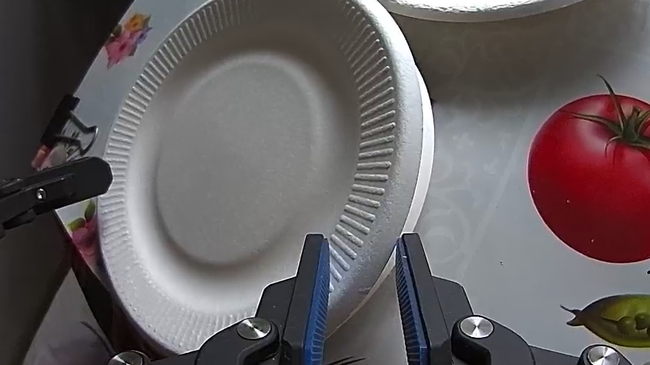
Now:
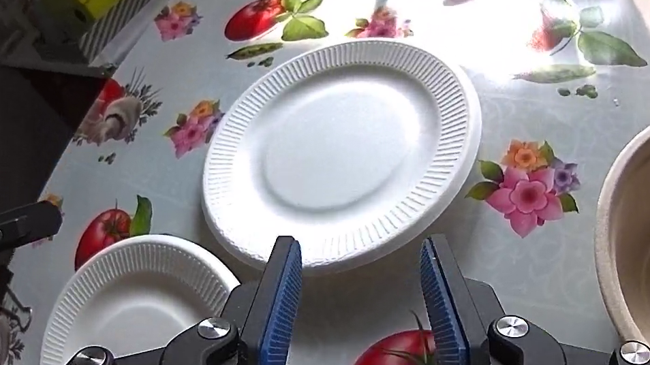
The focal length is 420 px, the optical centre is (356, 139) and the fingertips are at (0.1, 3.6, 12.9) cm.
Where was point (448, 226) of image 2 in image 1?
[622, 3]
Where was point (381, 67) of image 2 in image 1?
out of view
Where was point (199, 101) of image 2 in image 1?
out of view
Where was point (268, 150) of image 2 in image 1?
out of view
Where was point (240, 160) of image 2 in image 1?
out of view
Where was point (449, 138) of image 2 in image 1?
out of view
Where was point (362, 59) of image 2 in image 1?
out of view
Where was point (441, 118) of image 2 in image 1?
out of view
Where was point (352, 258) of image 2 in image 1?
[529, 6]
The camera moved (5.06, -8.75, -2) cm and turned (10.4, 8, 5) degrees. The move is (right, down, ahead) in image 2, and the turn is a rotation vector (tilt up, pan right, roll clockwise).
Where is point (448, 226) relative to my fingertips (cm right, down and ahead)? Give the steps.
Same point in image 1: (622, 3)
Lens distortion: too large to triangulate
Depth by eye ≈ 20.9 cm
Right of the camera ≈ 4.7 cm
Down from the camera ≈ 4.5 cm
From the fingertips = (right, down, depth) - fingertips = (4.7, 4.5, 20.9) - (0.1, 3.6, 12.9) = (4.6, 0.9, 8.0) cm
Between the fingers? no
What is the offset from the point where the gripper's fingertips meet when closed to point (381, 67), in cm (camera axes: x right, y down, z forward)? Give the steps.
Same point in image 1: out of view, so can't triangulate
Depth by eye ≈ 28.2 cm
Right of the camera = (x - centre x) · depth / focal length = (381 - 356) · 28.2 / 420 = 1.7 cm
Down from the camera = (y - centre y) · depth / focal length = (67 - 139) · 28.2 / 420 = -4.8 cm
From the fingertips = (right, down, depth) - fingertips = (1.7, -4.8, 28.2) - (0.1, 3.6, 12.9) = (1.6, -8.4, 15.3) cm
Between the fingers? no
